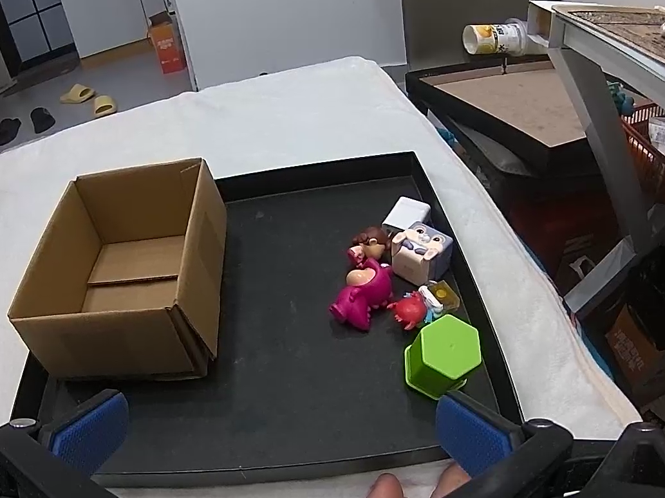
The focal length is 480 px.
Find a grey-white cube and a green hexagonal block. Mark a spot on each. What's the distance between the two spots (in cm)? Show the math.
Grey-white cube: at (423, 253), depth ≈ 39.6 cm
Green hexagonal block: at (442, 357), depth ≈ 31.6 cm
Offset in the image plane ≈ 7.7 cm
Depth offset = 39.6 - 31.6 = 8.0 cm
Total distance = √(offset in the image plane² + depth offset²) = √(7.7² + 8.0²) = 11.1 cm
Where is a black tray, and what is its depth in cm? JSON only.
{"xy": [306, 420], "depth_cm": 33.3}
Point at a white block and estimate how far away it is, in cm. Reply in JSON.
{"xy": [405, 209], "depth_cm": 45.4}
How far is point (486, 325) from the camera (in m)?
0.345
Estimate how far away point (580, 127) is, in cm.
59.6
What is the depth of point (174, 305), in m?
0.315
